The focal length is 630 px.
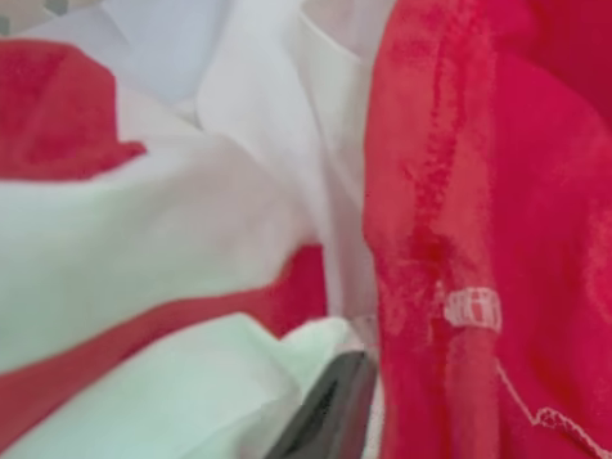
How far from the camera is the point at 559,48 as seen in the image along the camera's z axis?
0.458ft

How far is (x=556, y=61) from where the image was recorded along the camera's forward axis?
0.142 metres

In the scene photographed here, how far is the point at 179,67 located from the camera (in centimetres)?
17.3

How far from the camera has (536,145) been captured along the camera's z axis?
0.140 metres

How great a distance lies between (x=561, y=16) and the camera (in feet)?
0.449

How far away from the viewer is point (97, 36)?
0.175 m
